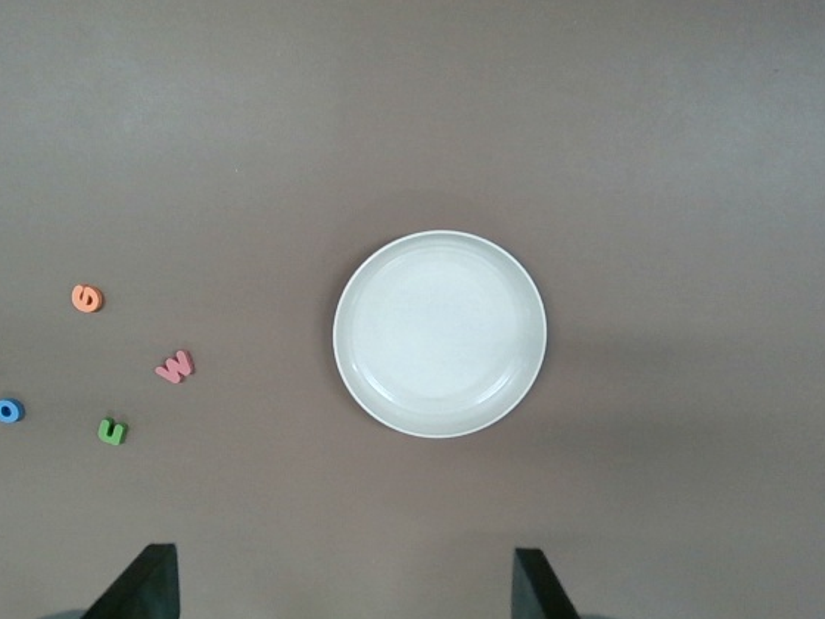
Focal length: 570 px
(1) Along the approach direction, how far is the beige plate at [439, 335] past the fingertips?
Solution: 39.1 cm
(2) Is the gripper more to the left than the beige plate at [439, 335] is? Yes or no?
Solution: yes
